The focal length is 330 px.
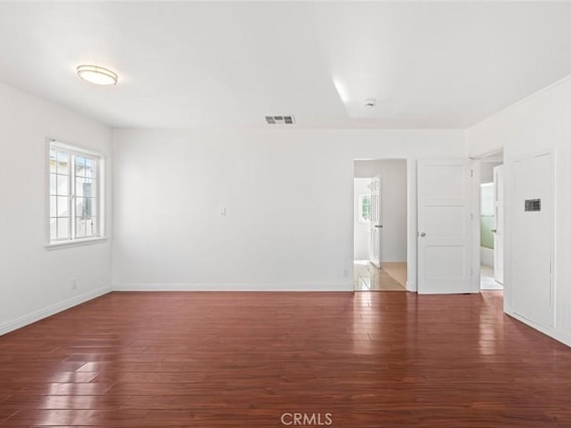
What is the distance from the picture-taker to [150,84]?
349 centimetres

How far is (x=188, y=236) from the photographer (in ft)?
17.8

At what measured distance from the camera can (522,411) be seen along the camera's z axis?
2.11m

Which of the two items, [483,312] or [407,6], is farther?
[483,312]

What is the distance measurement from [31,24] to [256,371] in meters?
3.10

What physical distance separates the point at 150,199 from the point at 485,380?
197 inches

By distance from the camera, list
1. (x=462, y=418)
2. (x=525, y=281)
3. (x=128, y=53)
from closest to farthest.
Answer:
(x=462, y=418) → (x=128, y=53) → (x=525, y=281)

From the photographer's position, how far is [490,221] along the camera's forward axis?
24.8 feet

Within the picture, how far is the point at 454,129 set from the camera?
5.21 metres

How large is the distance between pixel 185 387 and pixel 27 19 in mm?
2864

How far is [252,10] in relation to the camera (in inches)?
85.7

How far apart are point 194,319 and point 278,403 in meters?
2.04

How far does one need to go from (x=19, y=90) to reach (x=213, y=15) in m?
2.86

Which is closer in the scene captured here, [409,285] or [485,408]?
[485,408]

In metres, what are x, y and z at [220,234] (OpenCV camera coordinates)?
(-1.07, 0.34, 5.43)

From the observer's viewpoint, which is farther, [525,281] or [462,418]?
[525,281]

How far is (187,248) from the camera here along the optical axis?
5430 millimetres

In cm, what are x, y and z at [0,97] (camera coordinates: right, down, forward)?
(-299, -122, 348)

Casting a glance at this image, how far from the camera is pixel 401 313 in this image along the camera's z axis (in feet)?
13.5

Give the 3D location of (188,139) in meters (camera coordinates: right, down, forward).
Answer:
(-1.60, -1.24, 5.42)

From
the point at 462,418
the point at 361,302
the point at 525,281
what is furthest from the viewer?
the point at 361,302

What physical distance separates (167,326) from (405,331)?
2.67 meters

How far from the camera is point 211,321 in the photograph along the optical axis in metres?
3.95
